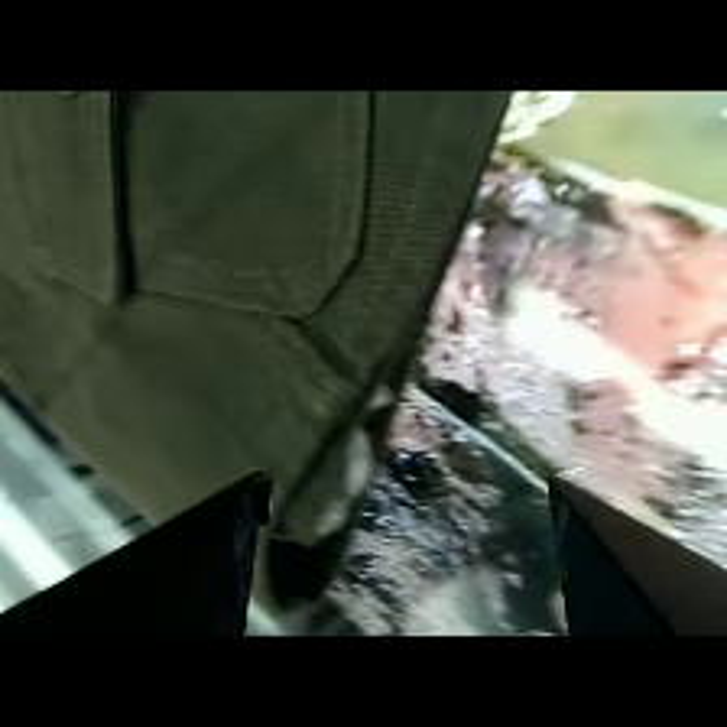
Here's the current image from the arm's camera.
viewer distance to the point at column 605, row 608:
0.132 meters.
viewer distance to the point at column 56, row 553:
0.437 meters.
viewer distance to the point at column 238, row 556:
0.148 meters.
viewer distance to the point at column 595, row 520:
0.138 meters.
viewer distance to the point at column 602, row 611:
0.134 meters.
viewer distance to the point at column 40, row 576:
0.456 meters.
